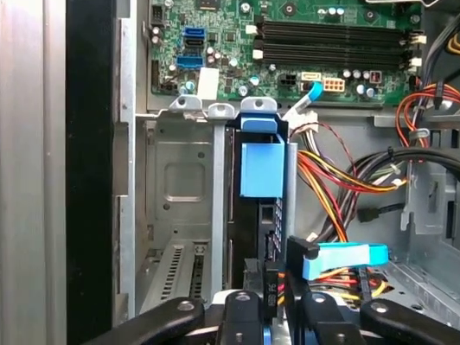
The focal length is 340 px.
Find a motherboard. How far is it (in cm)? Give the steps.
Pixel: (260, 12)
Edge pixels: (150, 18), (420, 18)
Size in pixels = 420 - 150 = 270 px
Physical size ≈ 24.5 cm
Depth = focal length × physical size / size in pixels = 340 × 24.5 / 270 = 30.9 cm
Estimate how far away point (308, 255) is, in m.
0.13
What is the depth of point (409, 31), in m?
0.30
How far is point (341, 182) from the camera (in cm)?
26.0
